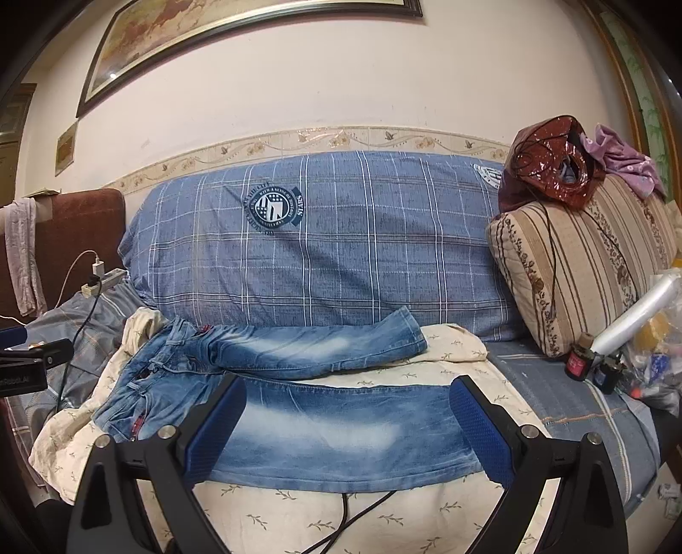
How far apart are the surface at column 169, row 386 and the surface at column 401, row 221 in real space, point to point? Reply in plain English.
594 millimeters
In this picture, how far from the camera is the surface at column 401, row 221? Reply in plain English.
Estimated at 581 millimeters.
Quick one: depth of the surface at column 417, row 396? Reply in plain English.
It's roughly 346 millimeters from the lens.
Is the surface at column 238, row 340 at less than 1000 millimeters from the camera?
yes
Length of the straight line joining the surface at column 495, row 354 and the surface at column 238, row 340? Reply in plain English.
It's about 527 millimeters.
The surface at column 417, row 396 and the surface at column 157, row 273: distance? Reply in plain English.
706 millimeters or so.
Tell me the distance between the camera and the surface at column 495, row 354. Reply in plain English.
Estimated at 477 millimeters.
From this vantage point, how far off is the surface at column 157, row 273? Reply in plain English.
The camera is 591 millimeters from the surface at column 157, row 273.
